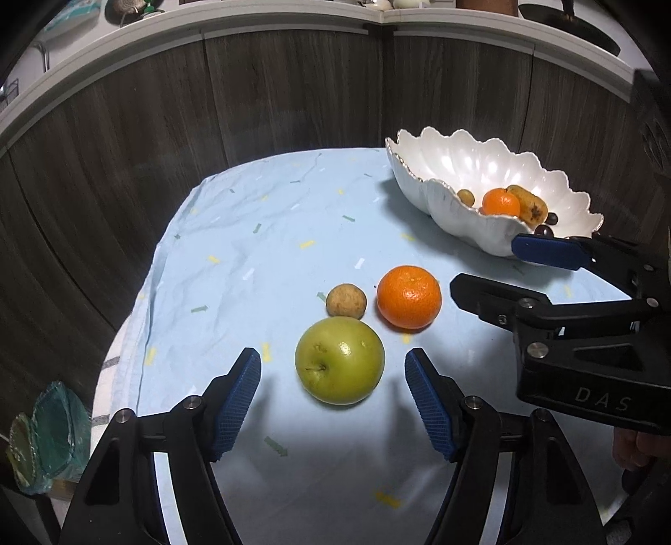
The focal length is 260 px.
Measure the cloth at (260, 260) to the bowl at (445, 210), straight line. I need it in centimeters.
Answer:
~16.7 centimeters
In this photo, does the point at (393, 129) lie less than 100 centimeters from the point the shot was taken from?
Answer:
yes
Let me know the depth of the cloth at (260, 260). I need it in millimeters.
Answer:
~226 millimeters
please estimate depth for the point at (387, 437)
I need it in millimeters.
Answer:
~124 millimeters
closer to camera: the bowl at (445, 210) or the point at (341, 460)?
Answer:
the point at (341, 460)
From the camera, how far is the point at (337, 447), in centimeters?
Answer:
~12.2 centimeters
